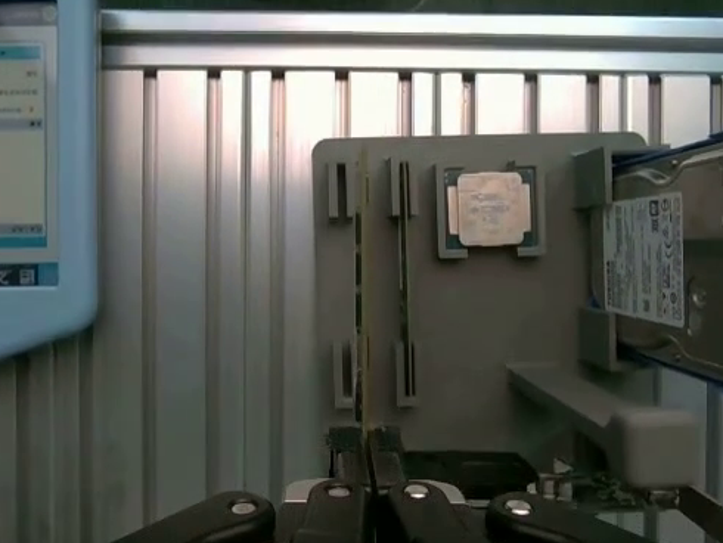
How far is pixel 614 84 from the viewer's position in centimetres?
37.3

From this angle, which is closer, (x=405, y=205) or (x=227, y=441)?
(x=405, y=205)

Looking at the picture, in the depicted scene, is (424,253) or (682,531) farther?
(682,531)

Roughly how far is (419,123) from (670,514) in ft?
0.97

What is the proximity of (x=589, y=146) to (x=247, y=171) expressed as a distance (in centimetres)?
21.4

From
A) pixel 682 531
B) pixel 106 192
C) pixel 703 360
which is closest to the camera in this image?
pixel 703 360

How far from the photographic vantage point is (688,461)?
0.23m

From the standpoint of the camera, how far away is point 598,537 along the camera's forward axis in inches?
3.65

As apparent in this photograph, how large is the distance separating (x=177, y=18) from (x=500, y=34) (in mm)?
203

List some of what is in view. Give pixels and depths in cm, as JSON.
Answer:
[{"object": "square processor", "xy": [493, 207], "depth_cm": 34.7}, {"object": "hard drive", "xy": [689, 267], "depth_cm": 26.7}]

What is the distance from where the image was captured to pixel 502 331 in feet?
1.20

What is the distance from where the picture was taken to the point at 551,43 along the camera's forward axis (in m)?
0.37

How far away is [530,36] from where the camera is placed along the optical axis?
1.206 feet

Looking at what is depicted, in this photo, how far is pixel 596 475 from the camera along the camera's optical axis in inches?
13.20

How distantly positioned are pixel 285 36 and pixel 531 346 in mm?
246

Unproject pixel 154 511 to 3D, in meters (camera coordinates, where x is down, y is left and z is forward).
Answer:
(0.150, 0.129, 0.359)

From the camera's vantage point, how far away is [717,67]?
0.38 metres

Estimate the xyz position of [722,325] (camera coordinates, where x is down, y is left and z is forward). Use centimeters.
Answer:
(2.2, -14.9, 24.8)
